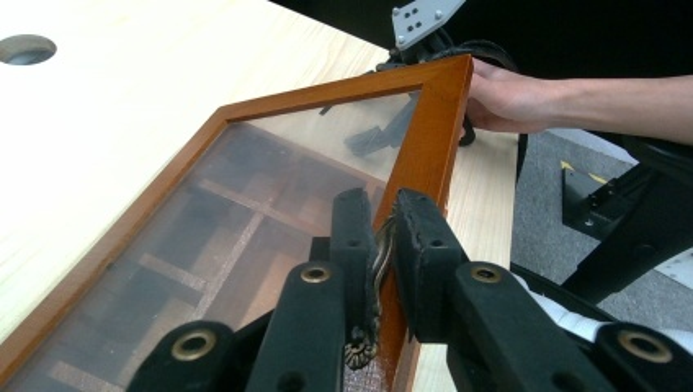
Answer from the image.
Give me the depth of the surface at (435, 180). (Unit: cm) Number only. 15.0
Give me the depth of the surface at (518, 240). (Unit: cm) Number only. 125.2
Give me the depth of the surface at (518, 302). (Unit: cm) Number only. 6.3
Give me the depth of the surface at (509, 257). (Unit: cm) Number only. 34.2
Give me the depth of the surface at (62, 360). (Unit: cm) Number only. 17.8
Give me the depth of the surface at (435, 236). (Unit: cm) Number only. 8.1
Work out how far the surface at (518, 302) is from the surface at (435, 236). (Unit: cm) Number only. 2.3
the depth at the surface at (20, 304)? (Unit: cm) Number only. 23.0
